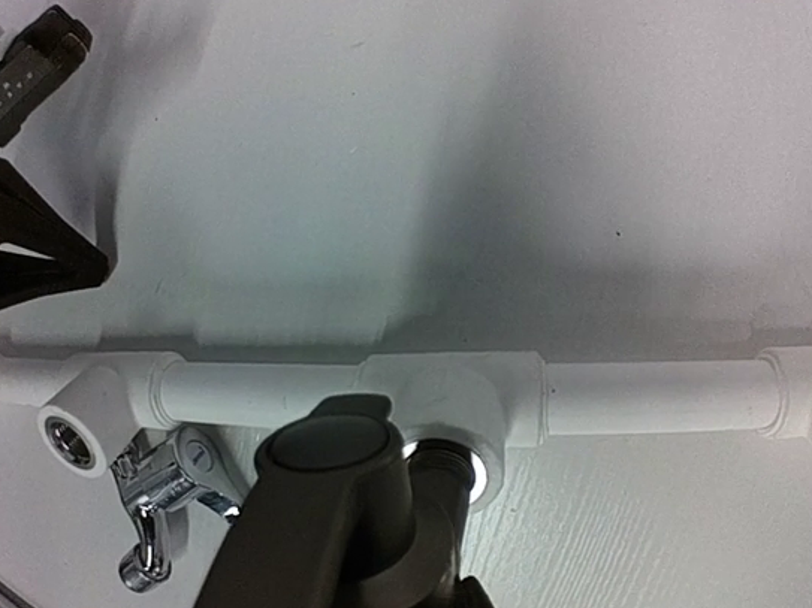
If this photo were flipped left-to-right, would the held faucet seen at (441, 481) be to the left or right of the spare faucet seen at (160, 505)?
Left.
Would shifting the gripper slightly leftward, as seen by the camera, bring it nearer to the spare faucet seen at (160, 505)?
Yes.
Suppose scene points in front of the lens get negative z values. Which object's z is the minimum of the two, the spare faucet seen at (160, 505) or the held faucet seen at (441, 481)?
The spare faucet.
